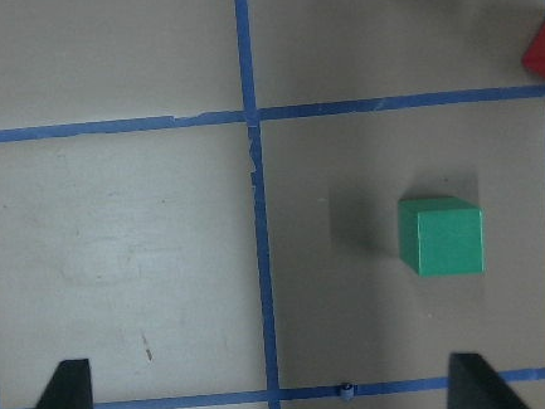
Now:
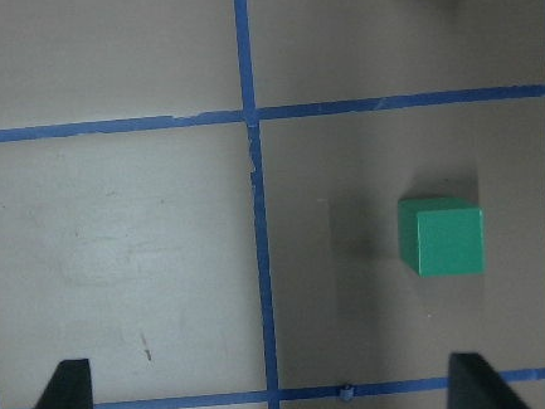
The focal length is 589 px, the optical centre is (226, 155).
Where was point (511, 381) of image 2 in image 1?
[511, 382]
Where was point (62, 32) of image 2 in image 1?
[63, 32]
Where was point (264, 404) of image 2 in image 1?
[265, 404]
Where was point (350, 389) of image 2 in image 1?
[350, 389]
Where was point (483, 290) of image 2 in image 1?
[483, 290]
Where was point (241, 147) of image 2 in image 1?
[241, 148]
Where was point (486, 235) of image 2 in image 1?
[486, 236]
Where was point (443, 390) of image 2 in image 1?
[443, 390]
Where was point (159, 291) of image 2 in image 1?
[159, 291]
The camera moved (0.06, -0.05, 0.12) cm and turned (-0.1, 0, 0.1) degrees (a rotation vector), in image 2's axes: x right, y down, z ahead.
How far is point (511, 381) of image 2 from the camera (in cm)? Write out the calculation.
In image 1: (511, 382)
Lens distortion: small
Corrected for the turn = (511, 382) rotated by (0.1, 0, -0.1) degrees = (511, 380)
Parallax in y = 380 - 381 = -1 px, too small to triangulate
Estimated depth: about 49.5 cm
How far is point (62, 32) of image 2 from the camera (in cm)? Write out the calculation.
In image 1: (63, 32)
Lens distortion: small
Corrected for the turn = (63, 32) rotated by (0.1, 0, -0.1) degrees = (63, 31)
Parallax in x = 63 - 62 = 1 px, too small to triangulate
Estimated depth: about 45.7 cm
